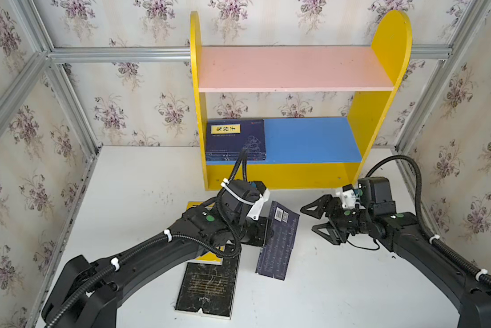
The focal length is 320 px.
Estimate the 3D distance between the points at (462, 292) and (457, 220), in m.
0.65
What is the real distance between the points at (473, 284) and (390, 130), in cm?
88.5
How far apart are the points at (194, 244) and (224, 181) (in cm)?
14.9
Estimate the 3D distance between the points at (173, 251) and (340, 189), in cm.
49.7
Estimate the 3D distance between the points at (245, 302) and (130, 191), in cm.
53.7
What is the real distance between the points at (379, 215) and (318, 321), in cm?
33.9
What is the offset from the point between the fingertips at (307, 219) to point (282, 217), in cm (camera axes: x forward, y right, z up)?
-1.0, -6.6, 0.6
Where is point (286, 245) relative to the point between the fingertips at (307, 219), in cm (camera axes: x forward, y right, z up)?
1.3, -5.2, -7.3
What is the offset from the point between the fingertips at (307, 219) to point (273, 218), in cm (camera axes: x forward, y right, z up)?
-4.2, -9.4, 0.6
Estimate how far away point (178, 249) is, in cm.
52.8
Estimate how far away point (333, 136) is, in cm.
108.2
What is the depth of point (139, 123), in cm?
121.3
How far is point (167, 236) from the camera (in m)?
0.53
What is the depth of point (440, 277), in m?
0.51
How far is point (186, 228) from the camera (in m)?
0.57
